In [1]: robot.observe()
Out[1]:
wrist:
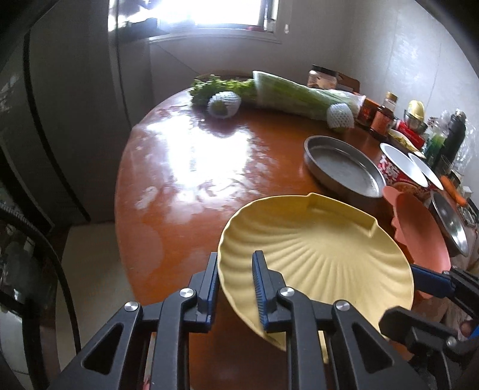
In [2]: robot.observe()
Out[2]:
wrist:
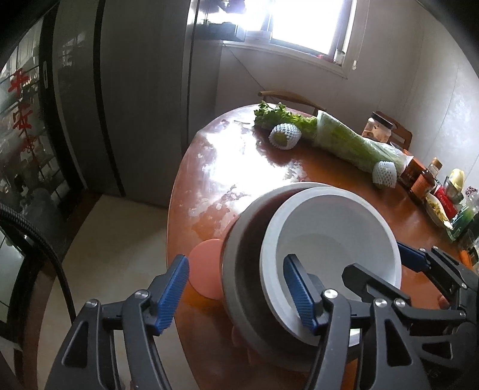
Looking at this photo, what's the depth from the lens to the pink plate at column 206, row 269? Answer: It's about 12.4 centimetres away.
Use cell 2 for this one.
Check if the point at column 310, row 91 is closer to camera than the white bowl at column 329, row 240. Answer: Nope.
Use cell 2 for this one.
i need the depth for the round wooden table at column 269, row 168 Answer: 29.7 centimetres, roughly.
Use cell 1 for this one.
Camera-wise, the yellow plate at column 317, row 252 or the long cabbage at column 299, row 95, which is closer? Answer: I'd say the yellow plate.
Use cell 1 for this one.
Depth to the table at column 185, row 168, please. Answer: Maybe 21.3 centimetres.
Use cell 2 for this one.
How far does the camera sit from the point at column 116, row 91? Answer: The point at column 116, row 91 sits about 58.3 centimetres away.
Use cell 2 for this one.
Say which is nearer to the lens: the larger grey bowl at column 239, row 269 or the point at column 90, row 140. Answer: The larger grey bowl at column 239, row 269 is nearer.
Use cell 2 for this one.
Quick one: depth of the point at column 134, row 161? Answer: 88.4 centimetres, roughly.
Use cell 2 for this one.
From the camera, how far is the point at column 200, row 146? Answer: I'd say 30.9 centimetres.
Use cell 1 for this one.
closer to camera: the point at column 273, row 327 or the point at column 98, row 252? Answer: The closer one is the point at column 273, row 327.
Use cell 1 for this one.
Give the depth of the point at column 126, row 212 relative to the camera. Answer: The depth is 16.3 centimetres.
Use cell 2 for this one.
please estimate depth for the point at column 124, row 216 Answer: About 104.3 centimetres.
